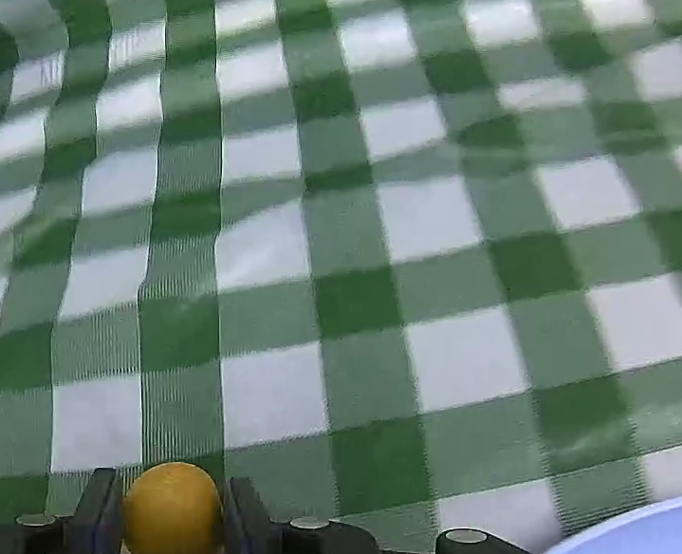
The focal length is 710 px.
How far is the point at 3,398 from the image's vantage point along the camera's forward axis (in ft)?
0.75

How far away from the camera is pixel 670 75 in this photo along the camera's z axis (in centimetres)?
28.5

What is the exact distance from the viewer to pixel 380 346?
0.735ft

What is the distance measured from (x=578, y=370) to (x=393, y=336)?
0.197ft

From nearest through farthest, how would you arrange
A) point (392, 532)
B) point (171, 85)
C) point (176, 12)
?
point (392, 532) < point (171, 85) < point (176, 12)

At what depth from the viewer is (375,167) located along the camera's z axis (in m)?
0.28

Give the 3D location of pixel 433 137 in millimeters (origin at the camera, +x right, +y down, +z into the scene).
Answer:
(38, -56, 282)

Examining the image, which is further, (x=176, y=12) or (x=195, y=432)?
(x=176, y=12)

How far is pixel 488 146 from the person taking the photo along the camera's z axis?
0.27 meters

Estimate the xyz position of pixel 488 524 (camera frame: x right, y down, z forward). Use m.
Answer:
(0.042, 0.066, 0.184)

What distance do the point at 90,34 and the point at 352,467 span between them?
302mm

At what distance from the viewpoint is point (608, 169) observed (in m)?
0.26

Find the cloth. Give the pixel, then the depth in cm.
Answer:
(370,115), 29.7 cm

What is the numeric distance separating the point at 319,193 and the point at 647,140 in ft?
0.45

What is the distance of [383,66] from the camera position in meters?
0.32

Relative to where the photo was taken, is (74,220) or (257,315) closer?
(257,315)

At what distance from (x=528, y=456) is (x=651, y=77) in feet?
0.61

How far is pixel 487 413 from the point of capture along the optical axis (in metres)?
0.20
